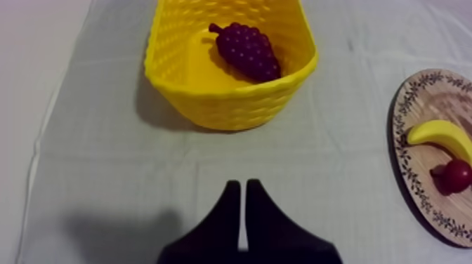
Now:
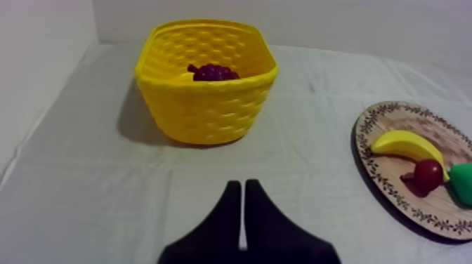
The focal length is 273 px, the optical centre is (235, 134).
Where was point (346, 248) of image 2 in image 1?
[365, 251]
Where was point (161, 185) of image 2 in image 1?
[189, 181]
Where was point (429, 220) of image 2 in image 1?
[447, 224]
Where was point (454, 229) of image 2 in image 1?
[467, 235]
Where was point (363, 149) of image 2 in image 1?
[398, 136]
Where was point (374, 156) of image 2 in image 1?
[408, 146]
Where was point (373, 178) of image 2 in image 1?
[403, 174]
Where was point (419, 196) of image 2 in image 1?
[444, 195]
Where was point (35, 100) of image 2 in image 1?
[43, 84]
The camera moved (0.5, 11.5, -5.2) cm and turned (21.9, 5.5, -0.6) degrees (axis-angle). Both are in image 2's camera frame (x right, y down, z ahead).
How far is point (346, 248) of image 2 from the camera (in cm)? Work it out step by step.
In image 1: (365, 251)
Lens distortion: too large to triangulate
Depth by eye ≈ 28.2 cm
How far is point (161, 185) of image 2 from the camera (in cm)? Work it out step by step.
In image 1: (189, 181)
Lens distortion: small
With the camera's turn undone = (189, 181) rotated by (-21.9, -5.5, 0.6) degrees = (150, 304)
Disparity in y = 304 − 185 = 119 px
Pixels from centre = 304 − 134 = 170 px
Depth = (focal length × move down − pixels from centre × move ahead) / disparity = (273 × 11.5 − 170 × (-5.2)) / 119 = (3139.5 − (-884)) / 119 = 4023.5 / 119 = 33.8 cm
